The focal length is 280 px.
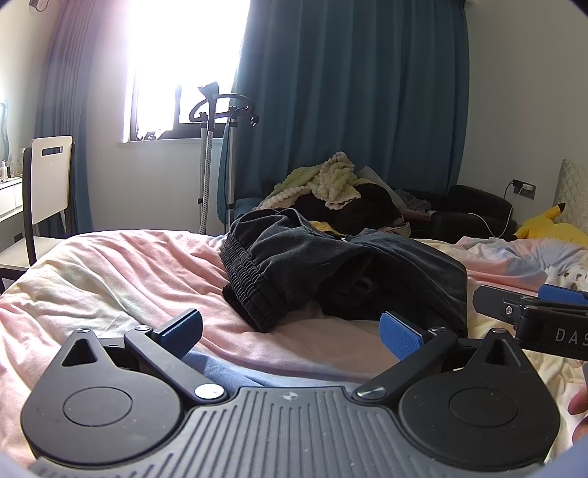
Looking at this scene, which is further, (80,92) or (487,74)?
(487,74)

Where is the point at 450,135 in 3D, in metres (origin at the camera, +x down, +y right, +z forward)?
(-0.822, 1.165, 1.692)

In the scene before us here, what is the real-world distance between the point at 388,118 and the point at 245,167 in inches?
37.68

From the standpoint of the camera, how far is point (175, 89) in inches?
56.85

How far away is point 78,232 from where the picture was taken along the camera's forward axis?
1422 mm

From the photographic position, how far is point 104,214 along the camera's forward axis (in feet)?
5.152

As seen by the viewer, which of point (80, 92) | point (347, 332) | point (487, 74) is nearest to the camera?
point (347, 332)

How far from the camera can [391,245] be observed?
1.511 ft

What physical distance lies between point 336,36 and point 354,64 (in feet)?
0.730

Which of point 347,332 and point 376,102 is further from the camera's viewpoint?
point 376,102

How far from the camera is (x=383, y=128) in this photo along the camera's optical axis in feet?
5.227

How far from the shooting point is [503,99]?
4.106 ft

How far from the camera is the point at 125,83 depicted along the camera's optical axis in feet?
4.288

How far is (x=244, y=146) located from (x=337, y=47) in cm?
84.8

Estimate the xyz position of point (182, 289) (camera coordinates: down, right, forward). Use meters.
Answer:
(0.070, -0.182, 0.426)

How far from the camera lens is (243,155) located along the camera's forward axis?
1515mm

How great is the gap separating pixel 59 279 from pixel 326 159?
1531 millimetres

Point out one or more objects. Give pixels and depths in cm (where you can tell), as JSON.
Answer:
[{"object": "elastic waistband", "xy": [246, 290], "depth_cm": 37.9}, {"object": "yellow plush toy", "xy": [551, 227]}, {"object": "white chair", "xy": [43, 184]}, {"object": "garment steamer stand", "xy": [208, 154], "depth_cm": 122.0}, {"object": "pink bedsheet", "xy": [129, 272], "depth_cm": 42.6}, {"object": "knitted blanket", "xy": [330, 184], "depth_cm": 131.7}]
